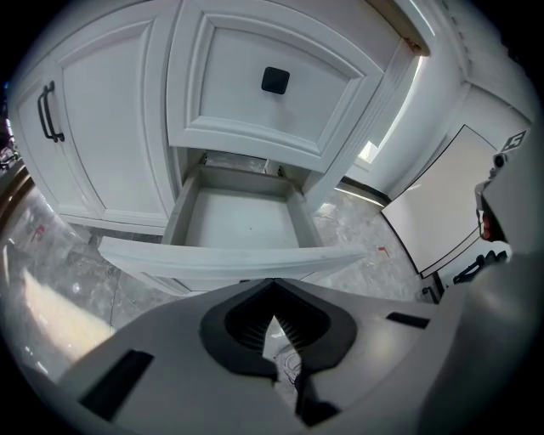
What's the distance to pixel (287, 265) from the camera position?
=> About 12.9 centimetres
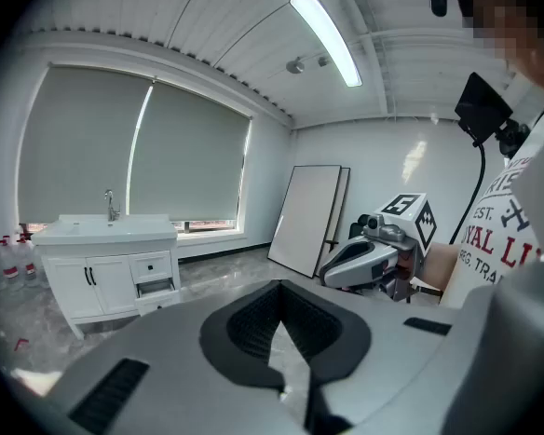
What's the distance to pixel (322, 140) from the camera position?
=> About 260.6 centimetres
